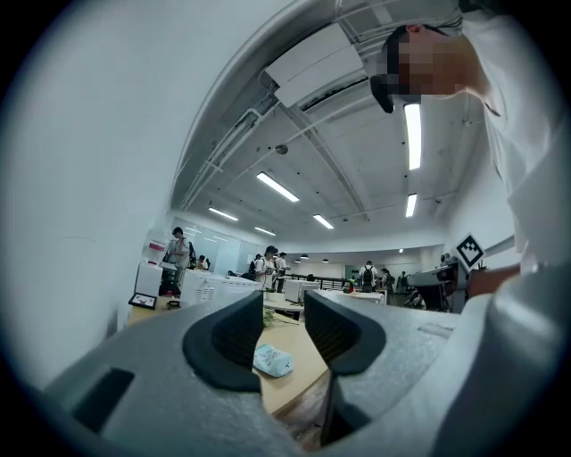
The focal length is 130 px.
extra camera distance the spot at [316, 272] compared to the spot at [308, 191]: 121 cm
the spot at [261, 136]/the spot at [409, 245] farther from lens: the spot at [409, 245]
the spot at [319, 200] camera distance: 456 cm
further back: the spot at [299, 144] or the spot at [335, 186]: the spot at [335, 186]
d(the spot at [409, 245], the spot at [308, 191]): 432 cm
